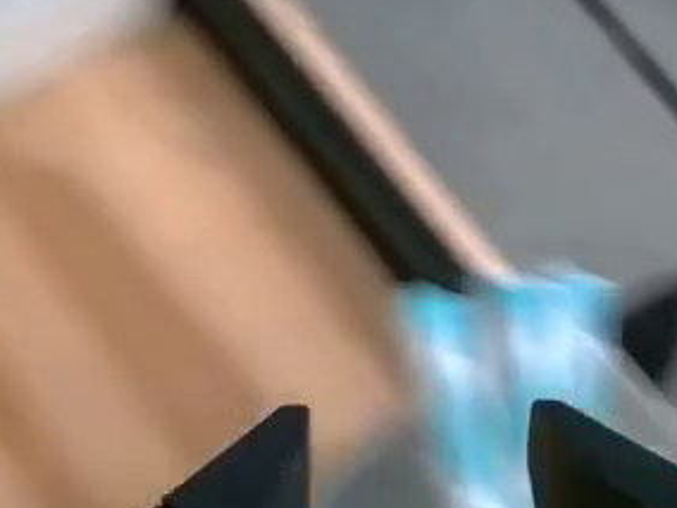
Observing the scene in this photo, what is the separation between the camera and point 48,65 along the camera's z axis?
0.275m

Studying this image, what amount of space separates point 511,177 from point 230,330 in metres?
1.292

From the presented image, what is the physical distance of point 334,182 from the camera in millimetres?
286

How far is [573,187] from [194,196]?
1354mm

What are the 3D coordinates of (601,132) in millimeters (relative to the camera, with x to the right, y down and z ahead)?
(546, -250, 1603)

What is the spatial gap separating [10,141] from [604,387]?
0.671 ft

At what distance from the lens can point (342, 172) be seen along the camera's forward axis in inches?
11.14

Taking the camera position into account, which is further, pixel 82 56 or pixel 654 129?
pixel 654 129

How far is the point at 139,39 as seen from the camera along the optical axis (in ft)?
0.968

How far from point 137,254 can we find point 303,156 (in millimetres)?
73

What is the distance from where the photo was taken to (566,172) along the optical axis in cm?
153.2

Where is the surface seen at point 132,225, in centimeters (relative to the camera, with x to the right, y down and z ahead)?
(-7.0, -0.9, 26.5)

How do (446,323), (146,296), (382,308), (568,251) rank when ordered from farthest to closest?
(568,251)
(382,308)
(146,296)
(446,323)

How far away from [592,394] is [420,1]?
1520 millimetres

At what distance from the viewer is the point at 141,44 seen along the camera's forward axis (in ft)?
0.966

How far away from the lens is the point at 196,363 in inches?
9.92

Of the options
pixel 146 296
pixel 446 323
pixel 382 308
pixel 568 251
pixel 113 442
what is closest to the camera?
pixel 446 323

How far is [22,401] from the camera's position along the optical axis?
0.231 m

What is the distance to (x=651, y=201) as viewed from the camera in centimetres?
157.1

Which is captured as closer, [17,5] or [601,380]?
[601,380]

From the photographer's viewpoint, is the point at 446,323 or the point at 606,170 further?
the point at 606,170

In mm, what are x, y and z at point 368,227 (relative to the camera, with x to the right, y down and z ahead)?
(11, -9, 284)

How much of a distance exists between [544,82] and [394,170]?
4.662 feet
